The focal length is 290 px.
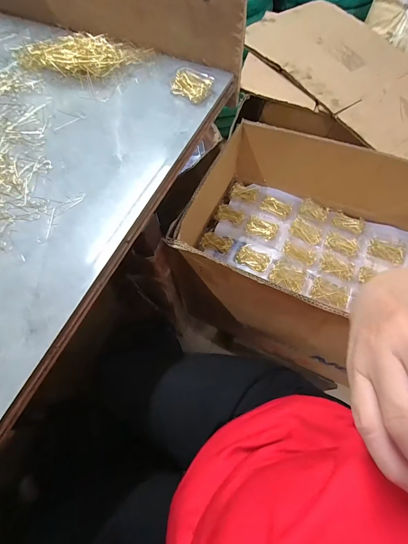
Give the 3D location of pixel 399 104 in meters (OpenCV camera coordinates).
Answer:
(0.450, -0.386, 0.670)

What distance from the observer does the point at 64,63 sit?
54.6 cm

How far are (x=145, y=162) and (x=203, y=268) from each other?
0.202 metres

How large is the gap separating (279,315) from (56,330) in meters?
0.352

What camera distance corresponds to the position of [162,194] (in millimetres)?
461

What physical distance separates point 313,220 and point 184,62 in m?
0.439

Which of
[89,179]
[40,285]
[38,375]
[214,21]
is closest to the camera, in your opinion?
[38,375]

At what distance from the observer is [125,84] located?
1.855 ft

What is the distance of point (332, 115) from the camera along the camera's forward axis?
2.019 feet

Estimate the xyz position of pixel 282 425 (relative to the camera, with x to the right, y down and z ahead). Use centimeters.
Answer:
(9.8, 19.1, 36.4)

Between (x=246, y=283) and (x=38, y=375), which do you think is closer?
(x=38, y=375)

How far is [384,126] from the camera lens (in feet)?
2.046

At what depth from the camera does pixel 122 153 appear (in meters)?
0.487

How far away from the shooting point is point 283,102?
0.628 meters

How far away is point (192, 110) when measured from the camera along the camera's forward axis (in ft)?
1.746

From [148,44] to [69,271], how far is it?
0.518m

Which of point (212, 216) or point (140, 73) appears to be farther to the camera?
point (212, 216)

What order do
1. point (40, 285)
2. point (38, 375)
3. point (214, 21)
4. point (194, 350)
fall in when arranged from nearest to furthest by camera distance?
point (38, 375), point (40, 285), point (214, 21), point (194, 350)

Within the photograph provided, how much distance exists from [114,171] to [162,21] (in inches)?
13.07

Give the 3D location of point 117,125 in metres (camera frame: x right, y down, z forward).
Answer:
(-0.152, -0.258, 0.514)

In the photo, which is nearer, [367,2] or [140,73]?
[140,73]

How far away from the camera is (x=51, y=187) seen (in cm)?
45.7

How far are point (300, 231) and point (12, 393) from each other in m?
0.606
